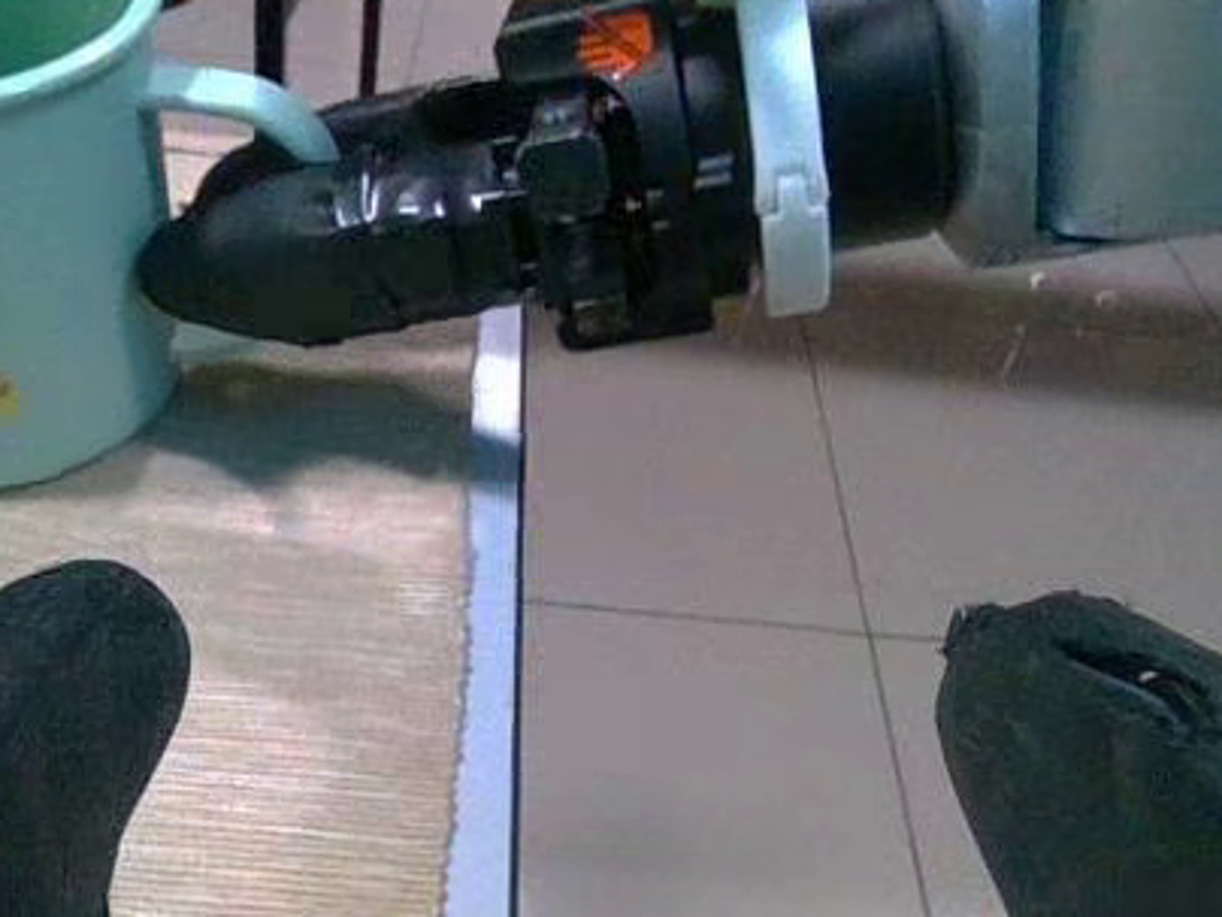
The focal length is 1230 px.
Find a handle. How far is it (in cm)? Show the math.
Pixel: (270, 107)
Edge pixels: (152, 75), (330, 135)
Apparent size = sqrt((330 - 152)^2 + (135 - 75)^2) = 188 px
True size: about 3.2 cm
Depth = focal length * true size / apparent size = 1230 * 3.2 / 188 = 20.9 cm
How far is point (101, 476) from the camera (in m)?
0.237
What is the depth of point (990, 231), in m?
0.203
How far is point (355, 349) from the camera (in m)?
0.265
